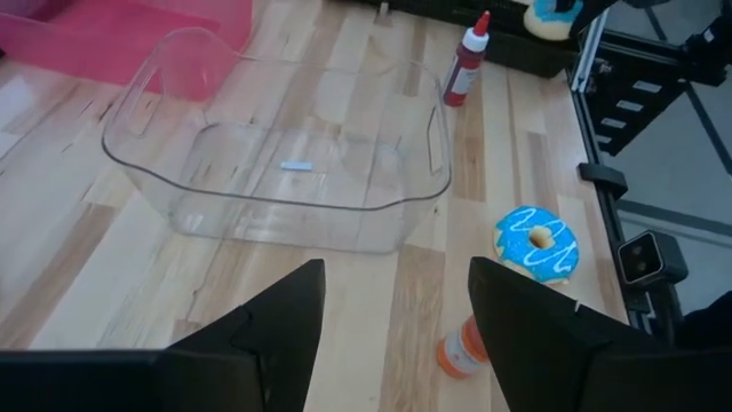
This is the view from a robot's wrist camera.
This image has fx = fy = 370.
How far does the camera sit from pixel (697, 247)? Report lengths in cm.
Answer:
approximately 157.9 cm
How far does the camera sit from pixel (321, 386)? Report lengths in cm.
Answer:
approximately 28.6 cm
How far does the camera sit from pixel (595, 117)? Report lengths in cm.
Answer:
approximately 71.4 cm
